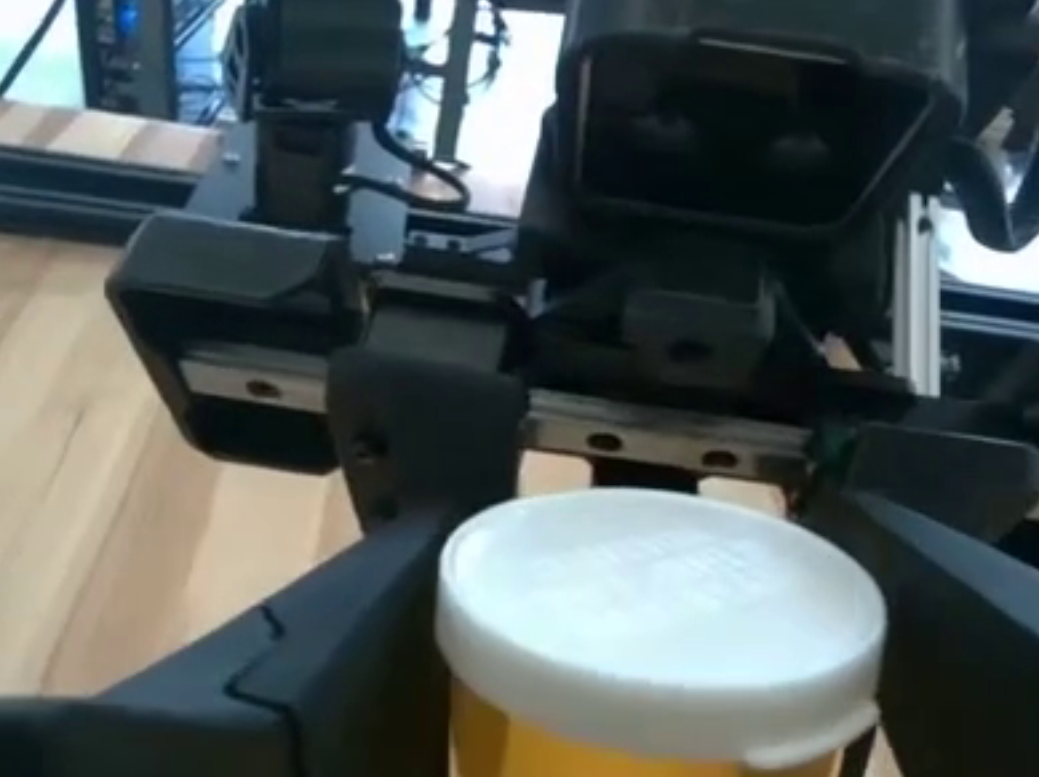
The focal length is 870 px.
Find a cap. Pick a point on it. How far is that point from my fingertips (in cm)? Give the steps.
Where the fingertips would meet: at (644, 533), depth: about 11.0 cm
Cap: at (658, 599), depth: about 7.9 cm
Ahead = object depth - fingertip depth = 7.9 - 11.0 = -3.1 cm
Right of the fingertips: about -0.2 cm
Down from the fingertips: about 0.1 cm
Total distance = sqrt(ahead^2 + right^2 + down^2) = sqrt((-3.1)^2 + (-0.2)^2 + 0.1^2) = 3.1 cm
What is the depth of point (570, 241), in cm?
13.3
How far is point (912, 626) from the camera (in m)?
0.084
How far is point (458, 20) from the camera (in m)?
1.645
